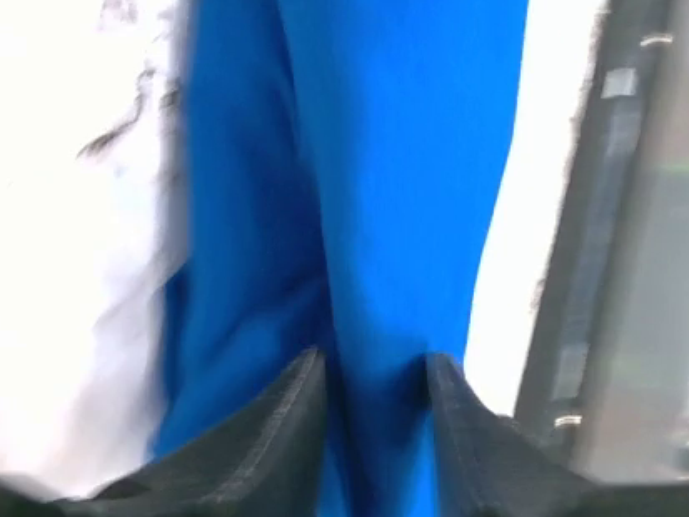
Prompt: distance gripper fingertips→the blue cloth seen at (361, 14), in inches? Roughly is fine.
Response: The gap between the jaw tips and the blue cloth seen at (361, 14) is about 3 in.

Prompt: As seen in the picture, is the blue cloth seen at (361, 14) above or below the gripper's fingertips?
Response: The blue cloth seen at (361, 14) appears above the gripper's fingertips in the picture.

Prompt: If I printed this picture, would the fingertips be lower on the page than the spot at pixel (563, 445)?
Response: No.

